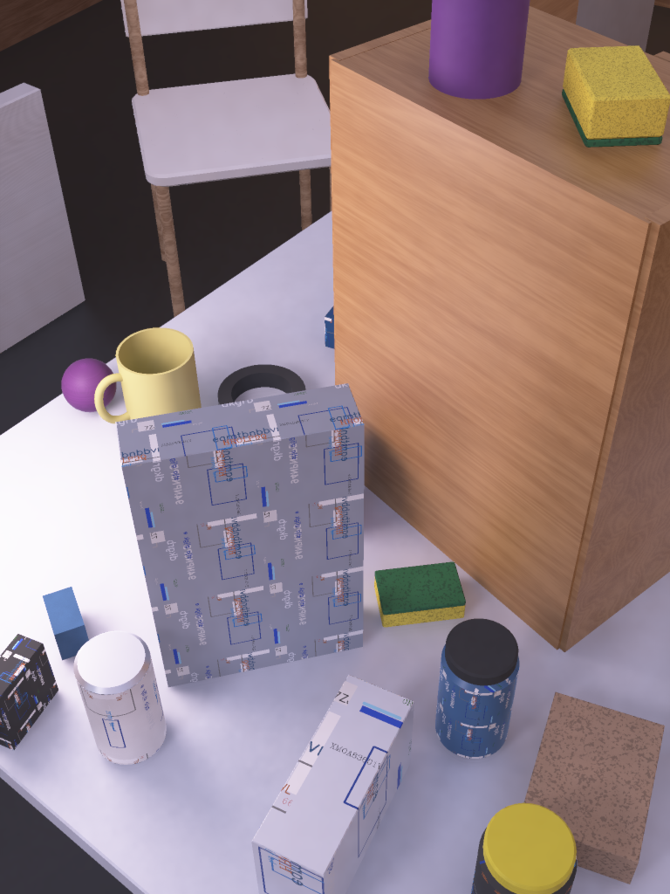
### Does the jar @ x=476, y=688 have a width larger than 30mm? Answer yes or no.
yes

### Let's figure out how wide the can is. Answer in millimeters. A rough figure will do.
63mm

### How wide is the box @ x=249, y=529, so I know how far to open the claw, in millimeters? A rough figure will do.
195mm

